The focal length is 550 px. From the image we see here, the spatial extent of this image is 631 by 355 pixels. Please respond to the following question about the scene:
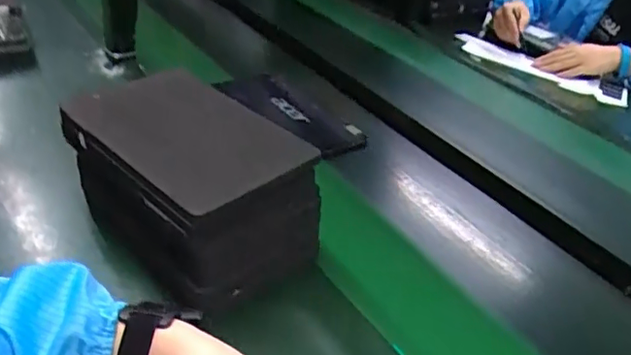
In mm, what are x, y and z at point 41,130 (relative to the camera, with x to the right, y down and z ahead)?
(-423, -73, 848)

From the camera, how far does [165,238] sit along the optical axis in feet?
1.67

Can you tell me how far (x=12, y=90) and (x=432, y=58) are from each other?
797 millimetres

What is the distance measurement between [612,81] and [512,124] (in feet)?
0.69

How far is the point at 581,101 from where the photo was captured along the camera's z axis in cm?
107.2

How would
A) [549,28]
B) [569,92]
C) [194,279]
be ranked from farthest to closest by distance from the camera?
[549,28] > [569,92] > [194,279]

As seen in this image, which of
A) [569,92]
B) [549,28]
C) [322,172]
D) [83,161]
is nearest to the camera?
[83,161]

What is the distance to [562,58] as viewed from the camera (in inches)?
44.84

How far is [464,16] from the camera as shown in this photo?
1.21m

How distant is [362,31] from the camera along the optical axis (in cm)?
115.5

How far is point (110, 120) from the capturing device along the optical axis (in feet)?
1.92

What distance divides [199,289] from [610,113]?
86.4cm

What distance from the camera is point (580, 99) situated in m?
1.08

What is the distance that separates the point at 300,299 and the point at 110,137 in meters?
0.25

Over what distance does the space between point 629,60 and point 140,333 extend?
106.3 cm

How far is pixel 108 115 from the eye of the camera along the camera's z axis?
0.60 meters

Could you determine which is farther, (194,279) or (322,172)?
(322,172)

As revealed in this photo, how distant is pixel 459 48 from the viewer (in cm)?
121.6

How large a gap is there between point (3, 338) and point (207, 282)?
198mm

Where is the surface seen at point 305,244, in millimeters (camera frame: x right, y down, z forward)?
(-10, 68, 555)

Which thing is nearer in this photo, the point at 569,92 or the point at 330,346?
the point at 330,346

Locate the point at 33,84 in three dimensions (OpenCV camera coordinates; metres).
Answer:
(-0.466, -0.153, 0.910)

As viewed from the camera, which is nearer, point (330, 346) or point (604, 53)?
point (330, 346)
